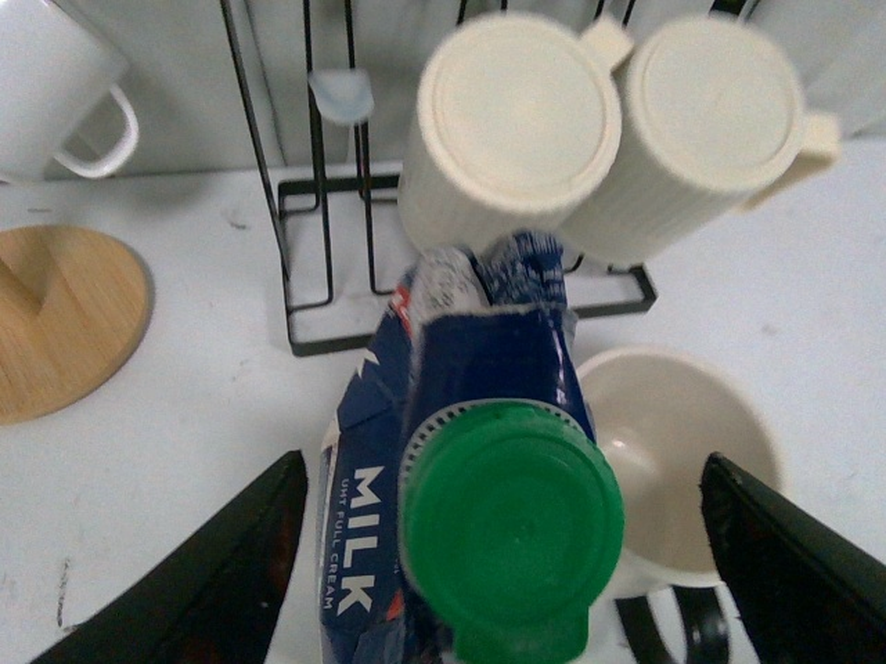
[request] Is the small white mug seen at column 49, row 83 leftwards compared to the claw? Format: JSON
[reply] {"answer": true}
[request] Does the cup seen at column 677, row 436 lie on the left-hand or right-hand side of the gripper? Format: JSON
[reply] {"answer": "right"}
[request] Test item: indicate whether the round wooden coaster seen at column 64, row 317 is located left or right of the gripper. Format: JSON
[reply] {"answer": "left"}
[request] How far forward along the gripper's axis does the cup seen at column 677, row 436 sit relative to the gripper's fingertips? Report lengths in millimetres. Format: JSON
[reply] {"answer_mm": 126}
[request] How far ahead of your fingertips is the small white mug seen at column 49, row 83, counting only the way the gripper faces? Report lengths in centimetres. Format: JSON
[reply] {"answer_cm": 15.0}
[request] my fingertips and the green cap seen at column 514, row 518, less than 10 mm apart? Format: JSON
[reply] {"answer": false}
